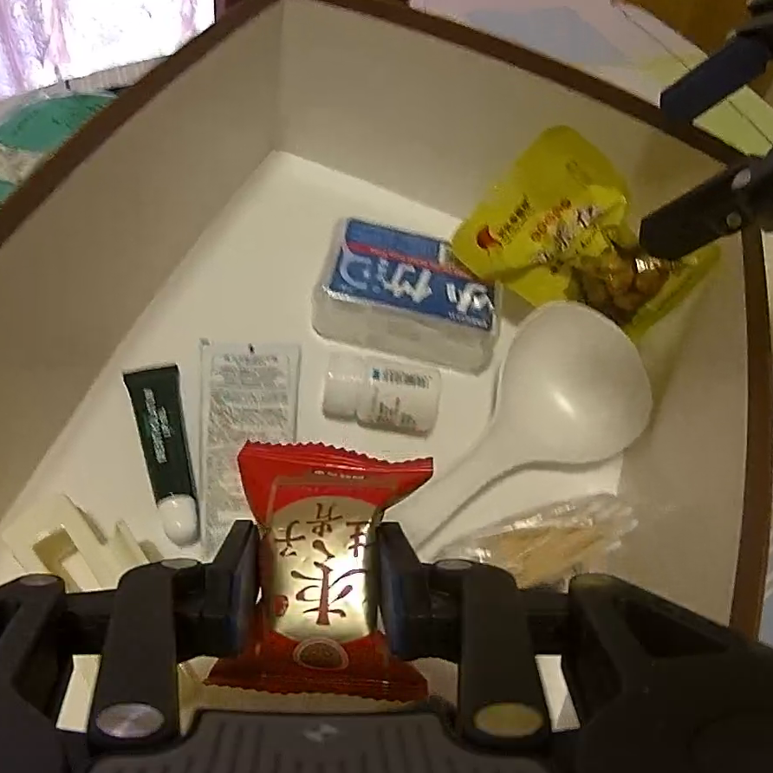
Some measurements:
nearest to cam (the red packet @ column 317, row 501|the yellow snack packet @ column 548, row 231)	The red packet.
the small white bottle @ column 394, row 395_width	2.8 cm.
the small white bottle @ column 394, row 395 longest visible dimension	4.7 cm.
